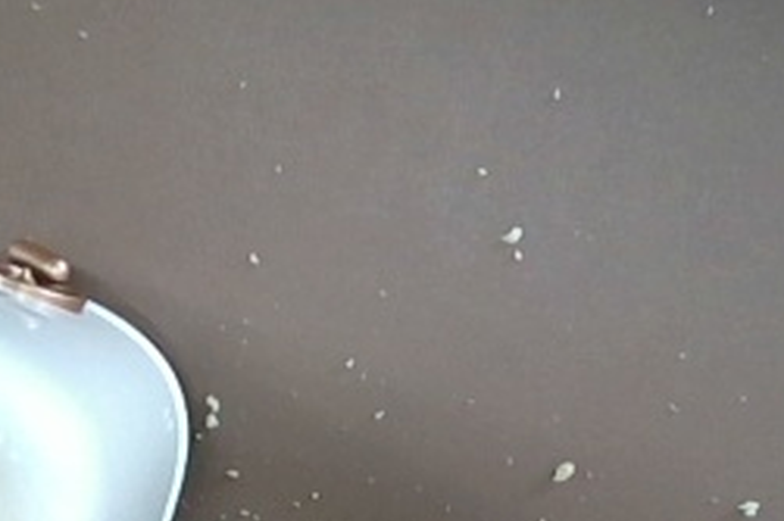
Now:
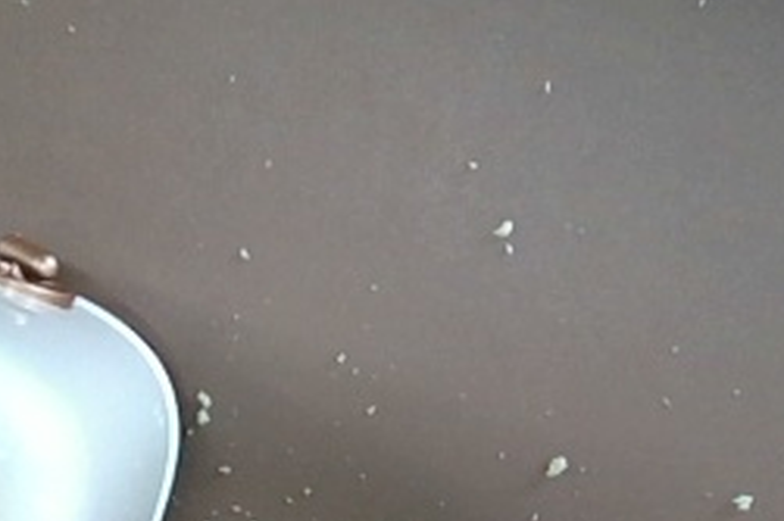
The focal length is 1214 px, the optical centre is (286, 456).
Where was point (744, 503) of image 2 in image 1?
[751, 510]
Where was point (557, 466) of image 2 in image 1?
[564, 471]
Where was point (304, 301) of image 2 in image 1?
[313, 306]
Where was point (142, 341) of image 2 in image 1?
[151, 345]
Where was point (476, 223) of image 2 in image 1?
[485, 229]
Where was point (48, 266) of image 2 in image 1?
[59, 270]
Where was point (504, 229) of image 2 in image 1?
[513, 235]
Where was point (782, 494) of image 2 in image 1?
out of view
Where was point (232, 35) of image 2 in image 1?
[243, 41]
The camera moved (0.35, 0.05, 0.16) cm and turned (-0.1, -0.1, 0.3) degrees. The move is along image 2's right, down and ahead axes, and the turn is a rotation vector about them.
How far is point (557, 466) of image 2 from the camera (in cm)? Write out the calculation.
Match in image 1: (564, 471)
Lens distortion: small
Without the rotation = (564, 471) rotated by (0.1, 0.1, -0.3) degrees = (566, 467)
Disparity in x = 566 - 557 = 9 px, too small to triangulate
Depth ≈ 43.7 cm
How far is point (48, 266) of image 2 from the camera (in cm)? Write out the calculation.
Match in image 1: (59, 270)
Lens distortion: small
Without the rotation = (59, 270) rotated by (0.1, 0.1, -0.3) degrees = (60, 269)
Disparity in x = 60 - 48 = 12 px
Pixels from centre = 60 - 286 = -226 px
Depth = (focal length * move right - pixels from centre * move ahead) / disparity = (1214 * 0.35 - (-226) * 0.16) / 12 = (424.9 - (-36.16)) / 12 = 461.06 / 12 = 38.4 cm
